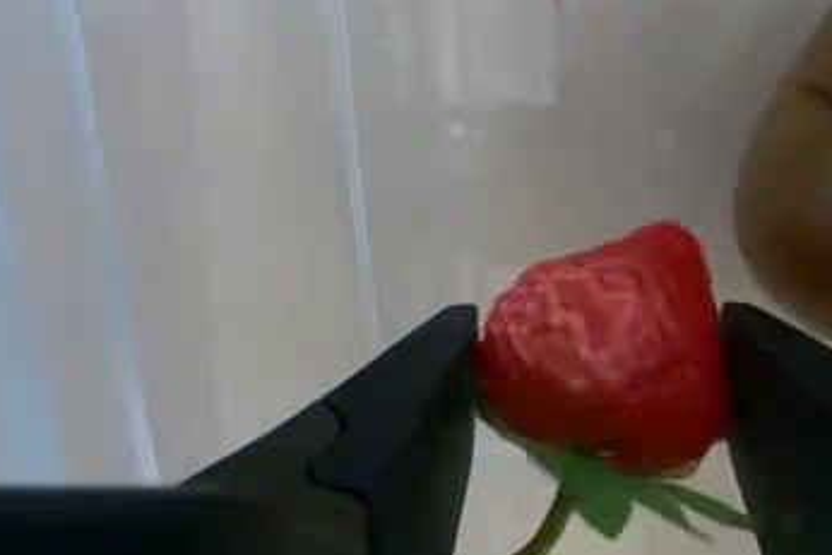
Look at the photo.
what's the side-to-side gap from the fingers to the red strawberry at x=604, y=349 Answer: 0.2 centimetres to the left
